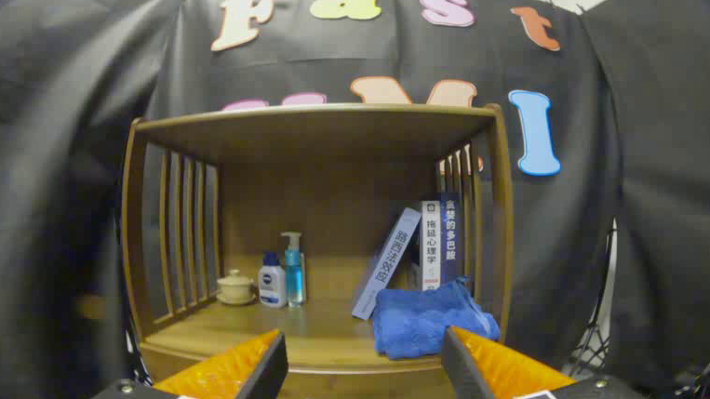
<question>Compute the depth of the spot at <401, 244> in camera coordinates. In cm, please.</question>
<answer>54.2 cm</answer>
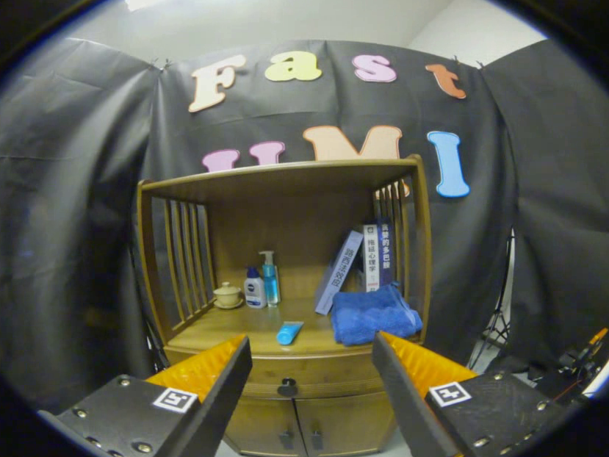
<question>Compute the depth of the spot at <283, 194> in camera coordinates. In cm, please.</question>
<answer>74.1 cm</answer>
